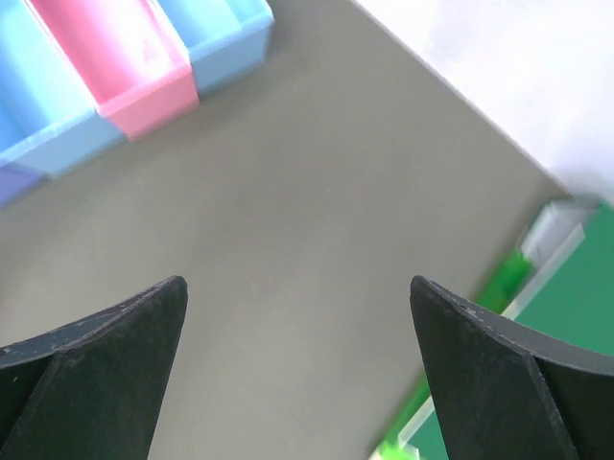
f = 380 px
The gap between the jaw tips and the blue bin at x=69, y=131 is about 23.4cm.
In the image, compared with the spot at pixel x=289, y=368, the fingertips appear higher.
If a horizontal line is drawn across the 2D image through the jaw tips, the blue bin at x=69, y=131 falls above it.
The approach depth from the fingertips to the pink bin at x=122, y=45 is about 26.3cm.
